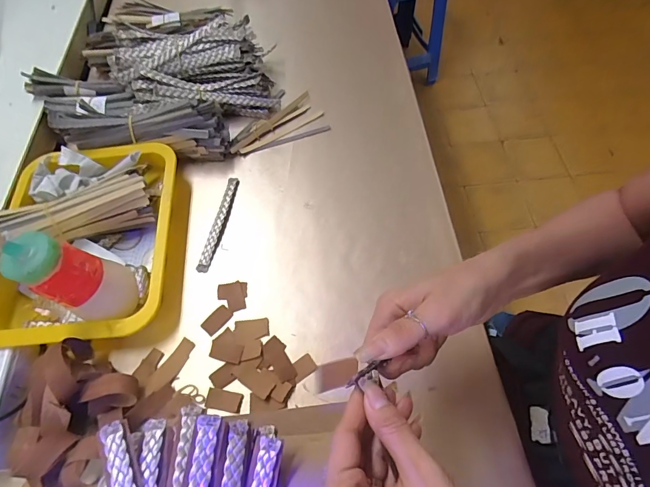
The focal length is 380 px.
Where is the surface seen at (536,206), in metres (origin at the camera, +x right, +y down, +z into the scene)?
(0.738, -0.131, 1.317)

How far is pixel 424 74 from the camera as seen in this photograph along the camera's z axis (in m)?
1.581

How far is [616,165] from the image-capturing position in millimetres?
1340

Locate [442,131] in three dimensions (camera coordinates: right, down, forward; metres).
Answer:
(0.447, -0.424, 1.431)

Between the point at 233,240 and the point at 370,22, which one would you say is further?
the point at 370,22

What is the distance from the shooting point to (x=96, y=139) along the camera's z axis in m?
0.496

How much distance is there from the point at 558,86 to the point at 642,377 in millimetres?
1672

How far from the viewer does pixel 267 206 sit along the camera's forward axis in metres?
0.492

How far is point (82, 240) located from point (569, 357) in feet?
1.628

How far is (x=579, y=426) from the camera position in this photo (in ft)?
0.894

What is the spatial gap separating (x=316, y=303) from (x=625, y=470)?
0.286m

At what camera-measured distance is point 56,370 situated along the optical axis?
34.6cm

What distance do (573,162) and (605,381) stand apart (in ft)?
4.665

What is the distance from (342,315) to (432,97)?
1.364m

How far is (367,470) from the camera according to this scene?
0.228m

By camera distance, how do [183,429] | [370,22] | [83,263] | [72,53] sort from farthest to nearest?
[370,22] → [72,53] → [83,263] → [183,429]

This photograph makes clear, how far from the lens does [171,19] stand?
641 mm

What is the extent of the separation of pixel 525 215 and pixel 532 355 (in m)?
1.049

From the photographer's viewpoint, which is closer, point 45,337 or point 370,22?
point 45,337

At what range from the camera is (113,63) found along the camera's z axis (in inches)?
19.89

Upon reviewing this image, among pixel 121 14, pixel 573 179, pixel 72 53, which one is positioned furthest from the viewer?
pixel 573 179

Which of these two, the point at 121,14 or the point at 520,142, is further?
the point at 520,142

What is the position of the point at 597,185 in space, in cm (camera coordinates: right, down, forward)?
(97.9, -21.0, 135.1)
